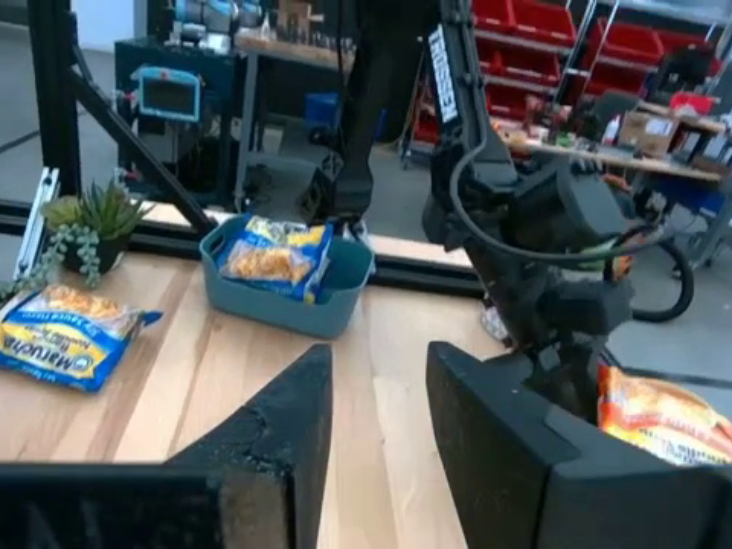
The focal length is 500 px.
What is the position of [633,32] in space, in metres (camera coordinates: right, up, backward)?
(2.064, 1.873, -3.970)

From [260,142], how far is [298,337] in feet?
8.753

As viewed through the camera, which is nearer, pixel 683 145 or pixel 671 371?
pixel 671 371

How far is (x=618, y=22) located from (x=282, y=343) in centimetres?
456.9

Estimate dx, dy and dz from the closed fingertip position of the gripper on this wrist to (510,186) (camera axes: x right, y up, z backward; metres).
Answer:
(0.120, 0.094, -0.324)

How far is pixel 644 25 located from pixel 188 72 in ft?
12.383

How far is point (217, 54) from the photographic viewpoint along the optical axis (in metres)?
2.358

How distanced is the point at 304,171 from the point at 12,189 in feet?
5.493

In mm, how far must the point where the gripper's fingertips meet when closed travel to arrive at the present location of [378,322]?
537

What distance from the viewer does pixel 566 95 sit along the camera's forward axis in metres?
4.136

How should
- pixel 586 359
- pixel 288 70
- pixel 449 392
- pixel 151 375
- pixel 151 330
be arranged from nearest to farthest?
pixel 449 392, pixel 586 359, pixel 151 375, pixel 151 330, pixel 288 70

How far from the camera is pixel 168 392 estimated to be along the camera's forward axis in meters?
0.457

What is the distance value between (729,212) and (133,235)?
3.681m

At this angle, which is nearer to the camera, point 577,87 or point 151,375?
point 151,375

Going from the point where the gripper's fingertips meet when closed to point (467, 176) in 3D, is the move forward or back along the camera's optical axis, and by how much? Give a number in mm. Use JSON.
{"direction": "forward", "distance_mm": 334}

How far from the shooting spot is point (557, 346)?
438 mm

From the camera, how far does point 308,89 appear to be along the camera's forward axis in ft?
10.179

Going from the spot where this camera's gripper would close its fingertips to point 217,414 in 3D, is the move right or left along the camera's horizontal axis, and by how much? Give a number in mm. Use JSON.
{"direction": "left", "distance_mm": 141}

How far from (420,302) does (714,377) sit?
2.311 meters

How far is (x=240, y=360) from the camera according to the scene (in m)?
0.519

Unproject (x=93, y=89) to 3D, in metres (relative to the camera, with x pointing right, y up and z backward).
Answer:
(-0.325, 0.221, -0.564)

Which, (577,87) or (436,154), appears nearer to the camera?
(436,154)

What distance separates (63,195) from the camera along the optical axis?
24.31 inches

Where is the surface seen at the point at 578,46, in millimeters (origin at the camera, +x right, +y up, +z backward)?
(1669, 1800, -4018)

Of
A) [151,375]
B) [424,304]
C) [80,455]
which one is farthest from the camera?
[424,304]

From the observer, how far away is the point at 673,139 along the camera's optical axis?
3530 millimetres

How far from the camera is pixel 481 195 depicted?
17.11 inches
